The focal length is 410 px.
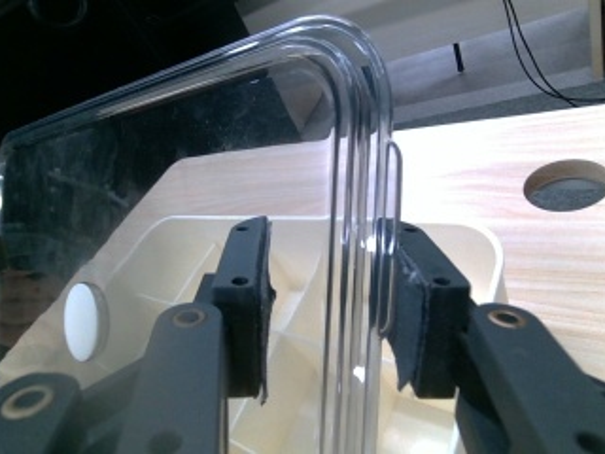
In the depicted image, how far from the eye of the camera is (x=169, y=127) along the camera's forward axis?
17.8 cm

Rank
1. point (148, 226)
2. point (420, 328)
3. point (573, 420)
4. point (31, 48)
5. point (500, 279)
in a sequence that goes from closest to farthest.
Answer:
point (573, 420) → point (420, 328) → point (500, 279) → point (148, 226) → point (31, 48)

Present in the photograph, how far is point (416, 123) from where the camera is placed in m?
1.54

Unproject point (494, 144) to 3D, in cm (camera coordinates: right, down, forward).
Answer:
(15.5, -6.7, 33.9)

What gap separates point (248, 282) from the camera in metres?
0.07

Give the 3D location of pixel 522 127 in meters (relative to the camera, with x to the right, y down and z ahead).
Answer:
(0.177, -0.080, 0.337)

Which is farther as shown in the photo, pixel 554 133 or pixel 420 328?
pixel 554 133

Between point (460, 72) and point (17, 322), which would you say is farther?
point (460, 72)

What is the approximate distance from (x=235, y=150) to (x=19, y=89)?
1.31 metres

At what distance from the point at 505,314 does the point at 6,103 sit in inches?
55.41

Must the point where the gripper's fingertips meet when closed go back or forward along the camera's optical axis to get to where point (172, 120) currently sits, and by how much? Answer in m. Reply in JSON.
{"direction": "forward", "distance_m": 0.063}

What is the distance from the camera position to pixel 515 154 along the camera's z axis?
0.32m

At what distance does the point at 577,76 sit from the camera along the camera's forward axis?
1.29 metres

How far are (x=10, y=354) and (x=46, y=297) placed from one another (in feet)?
0.20

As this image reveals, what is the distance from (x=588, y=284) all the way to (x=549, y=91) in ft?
4.31

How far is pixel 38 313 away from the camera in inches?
10.59

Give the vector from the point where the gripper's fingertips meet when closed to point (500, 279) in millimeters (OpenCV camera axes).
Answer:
(78, 15, 62)

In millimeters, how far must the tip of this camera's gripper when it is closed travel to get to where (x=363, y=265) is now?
25

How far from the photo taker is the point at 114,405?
0.06 m

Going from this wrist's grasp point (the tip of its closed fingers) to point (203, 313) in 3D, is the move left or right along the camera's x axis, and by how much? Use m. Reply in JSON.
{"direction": "left", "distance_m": 0.020}

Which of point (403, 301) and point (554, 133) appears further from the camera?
point (554, 133)

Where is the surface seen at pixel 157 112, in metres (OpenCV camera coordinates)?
(-0.065, -0.051, 0.180)

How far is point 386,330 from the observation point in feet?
0.29

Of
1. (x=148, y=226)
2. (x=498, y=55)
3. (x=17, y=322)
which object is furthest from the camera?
(x=498, y=55)

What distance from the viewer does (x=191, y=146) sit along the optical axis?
0.17 meters

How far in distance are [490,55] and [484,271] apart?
5.454 ft

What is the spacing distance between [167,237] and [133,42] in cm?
145.5
